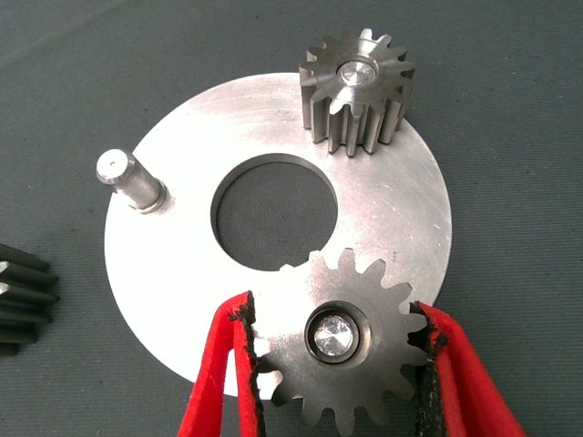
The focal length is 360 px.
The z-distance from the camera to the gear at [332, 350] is 8.1 cm.
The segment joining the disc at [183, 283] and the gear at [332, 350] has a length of 7.2 cm.
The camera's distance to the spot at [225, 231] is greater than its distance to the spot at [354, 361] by 6.6 cm.
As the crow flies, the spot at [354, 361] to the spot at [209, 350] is 3.1 cm.
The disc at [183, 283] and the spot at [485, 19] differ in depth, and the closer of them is the disc at [183, 283].
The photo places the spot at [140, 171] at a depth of 12.7 cm.
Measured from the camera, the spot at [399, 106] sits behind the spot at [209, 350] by 5.0 cm.
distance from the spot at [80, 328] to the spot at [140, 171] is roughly 6.5 cm
